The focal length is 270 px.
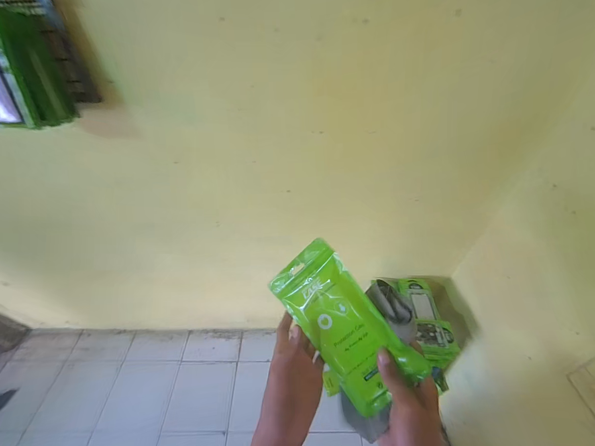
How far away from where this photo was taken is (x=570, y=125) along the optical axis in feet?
2.437

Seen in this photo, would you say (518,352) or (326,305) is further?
(518,352)

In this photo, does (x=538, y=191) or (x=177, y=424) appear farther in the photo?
(x=177, y=424)

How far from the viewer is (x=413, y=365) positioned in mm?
323

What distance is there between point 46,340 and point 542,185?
2294mm

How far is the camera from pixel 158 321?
1586 mm

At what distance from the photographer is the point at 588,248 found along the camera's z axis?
0.683 meters

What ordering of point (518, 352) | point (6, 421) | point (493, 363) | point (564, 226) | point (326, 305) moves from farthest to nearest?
point (6, 421), point (493, 363), point (518, 352), point (564, 226), point (326, 305)

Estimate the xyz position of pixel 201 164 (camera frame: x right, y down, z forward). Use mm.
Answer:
(-495, -301, 1402)

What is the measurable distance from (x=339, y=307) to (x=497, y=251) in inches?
35.17

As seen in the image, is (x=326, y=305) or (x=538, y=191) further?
(x=538, y=191)

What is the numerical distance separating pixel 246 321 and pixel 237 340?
10.8cm

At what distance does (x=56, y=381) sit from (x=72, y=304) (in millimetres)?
375

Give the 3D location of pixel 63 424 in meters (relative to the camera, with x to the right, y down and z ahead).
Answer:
(-1.077, 0.926, 1.251)

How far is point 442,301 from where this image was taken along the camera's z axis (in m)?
1.301

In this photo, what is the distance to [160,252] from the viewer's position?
1553 mm

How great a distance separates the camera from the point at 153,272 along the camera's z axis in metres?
1.572

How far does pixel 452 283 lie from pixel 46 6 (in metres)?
1.580

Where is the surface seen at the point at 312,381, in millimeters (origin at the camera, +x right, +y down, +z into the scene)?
(21, 223, 382)

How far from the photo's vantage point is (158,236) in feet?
5.001

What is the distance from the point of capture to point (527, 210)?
0.839 metres

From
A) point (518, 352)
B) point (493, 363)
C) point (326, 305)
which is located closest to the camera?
point (326, 305)

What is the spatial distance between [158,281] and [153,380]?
0.507 m
